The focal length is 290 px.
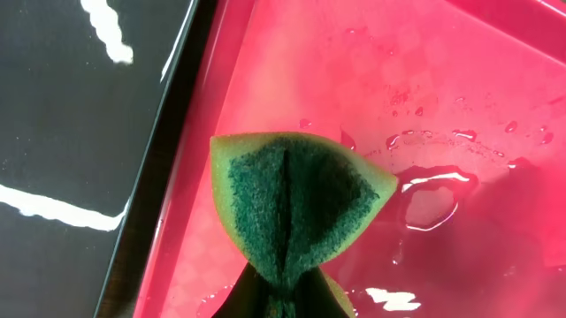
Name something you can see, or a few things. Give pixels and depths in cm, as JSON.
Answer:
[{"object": "folded green-and-yellow sponge", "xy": [292, 203], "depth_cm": 7.3}, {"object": "black tray", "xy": [72, 132], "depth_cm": 13.0}]

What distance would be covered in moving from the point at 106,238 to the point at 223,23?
0.401 ft

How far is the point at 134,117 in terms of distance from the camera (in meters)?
0.132

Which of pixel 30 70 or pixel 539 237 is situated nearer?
pixel 30 70

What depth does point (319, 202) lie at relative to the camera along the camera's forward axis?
0.074 metres

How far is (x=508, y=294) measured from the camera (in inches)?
7.71

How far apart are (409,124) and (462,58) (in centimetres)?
4.2

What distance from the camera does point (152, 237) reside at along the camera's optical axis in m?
0.151

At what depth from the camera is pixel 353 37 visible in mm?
136

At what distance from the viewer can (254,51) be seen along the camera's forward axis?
5.18 inches

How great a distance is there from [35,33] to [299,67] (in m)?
0.111

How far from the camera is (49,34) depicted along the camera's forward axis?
0.117 m

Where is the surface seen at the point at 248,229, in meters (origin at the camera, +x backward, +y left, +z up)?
(-0.071, 0.009, -0.017)

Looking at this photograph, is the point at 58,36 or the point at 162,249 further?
the point at 162,249

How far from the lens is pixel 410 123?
154mm

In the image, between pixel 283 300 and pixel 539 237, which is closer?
pixel 283 300

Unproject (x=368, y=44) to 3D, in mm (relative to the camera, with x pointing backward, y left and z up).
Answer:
(-138, -41, 56)

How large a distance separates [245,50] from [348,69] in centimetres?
5.1
